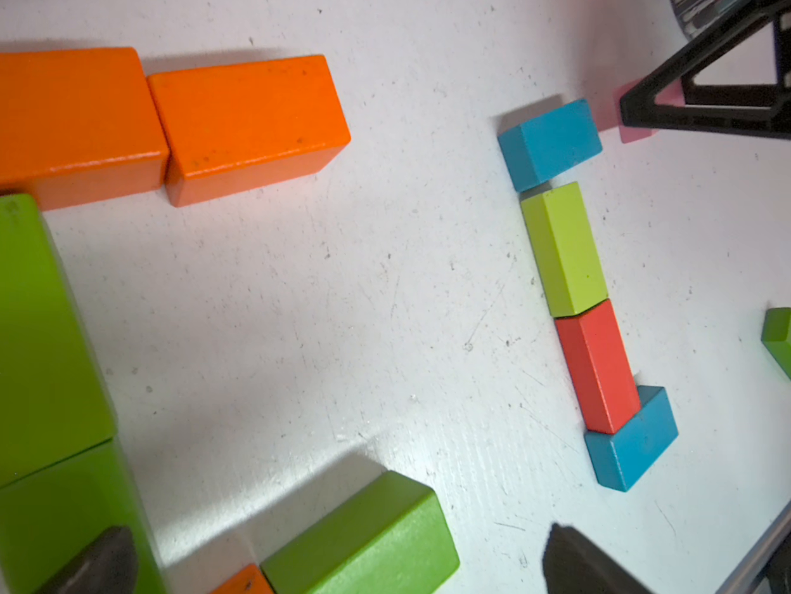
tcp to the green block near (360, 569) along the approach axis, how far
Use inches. 0.9
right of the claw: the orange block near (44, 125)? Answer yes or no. no
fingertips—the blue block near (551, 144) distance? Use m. 0.201
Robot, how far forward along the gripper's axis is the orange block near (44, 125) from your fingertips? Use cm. 5.0
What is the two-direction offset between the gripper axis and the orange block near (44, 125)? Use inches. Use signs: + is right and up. -2.8, 3.1
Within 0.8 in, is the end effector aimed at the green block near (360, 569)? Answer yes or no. no
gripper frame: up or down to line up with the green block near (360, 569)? down
